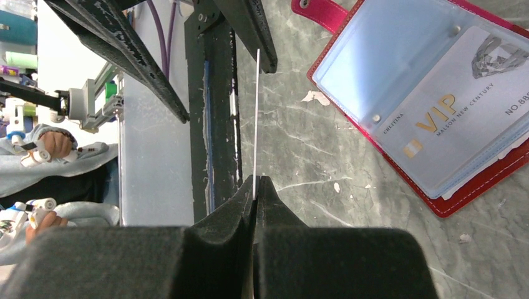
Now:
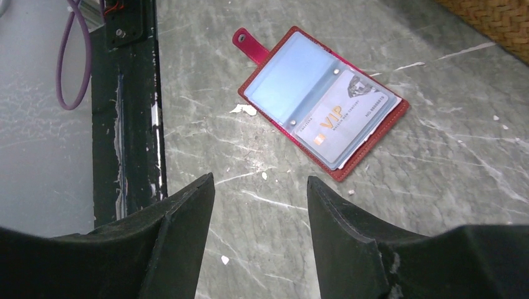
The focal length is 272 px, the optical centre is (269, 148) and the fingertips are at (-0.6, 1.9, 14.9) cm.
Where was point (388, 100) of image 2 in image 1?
out of view
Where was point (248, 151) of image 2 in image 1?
[319, 153]
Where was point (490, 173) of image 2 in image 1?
out of view
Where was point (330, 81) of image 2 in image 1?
[441, 49]
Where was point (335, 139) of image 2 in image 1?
[439, 151]
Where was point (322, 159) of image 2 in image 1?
[414, 179]
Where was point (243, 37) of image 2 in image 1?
[307, 0]
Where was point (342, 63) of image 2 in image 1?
[466, 14]
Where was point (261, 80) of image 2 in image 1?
[334, 58]
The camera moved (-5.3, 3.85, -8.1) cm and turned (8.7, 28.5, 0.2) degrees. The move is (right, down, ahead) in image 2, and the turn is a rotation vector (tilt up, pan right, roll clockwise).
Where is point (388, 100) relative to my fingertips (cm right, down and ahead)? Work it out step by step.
Same point in image 1: out of view, so can't triangulate
Depth ≈ 26.3 cm
Right of the camera = (x - centre x) * depth / focal length = (388 - 269) * 26.3 / 272 = 11.5 cm
Down from the camera = (y - centre y) * depth / focal length = (100 - 148) * 26.3 / 272 = -4.6 cm
From the fingertips = (right, down, depth) - fingertips = (11.5, -4.6, 26.3) - (-0.6, 1.9, 14.9) = (12.1, -6.5, 11.4) cm
Between the fingers? no
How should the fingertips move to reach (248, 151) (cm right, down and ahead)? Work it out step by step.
Same point in image 1: (319, 153)
Lens distortion: small
With the camera's turn undone = (319, 153) rotated by (-8.7, -28.5, -0.2) degrees = (180, 197)
Disparity in x = 180 - 248 = -68 px
Pixels from centre = 180 - 269 = -89 px
Depth = (focal length * move right - pixels from centre * move ahead) / disparity = (272 * (-5.3) - (-89) * (-8.1)) / (-68) = (-1441.6 - 720.9) / (-68) = -2162.5 / (-68) = 31.8 cm
Right of the camera = (x - centre x) * depth / focal length = (248 - 269) * 31.8 / 272 = -2.5 cm
Down from the camera = (y - centre y) * depth / focal length = (151 - 148) * 31.8 / 272 = 0.4 cm
From the fingertips = (right, down, depth) - fingertips = (-2.5, 0.4, 31.8) - (-0.6, 1.9, 14.9) = (-1.9, -1.5, 16.9) cm
Between the fingers? no
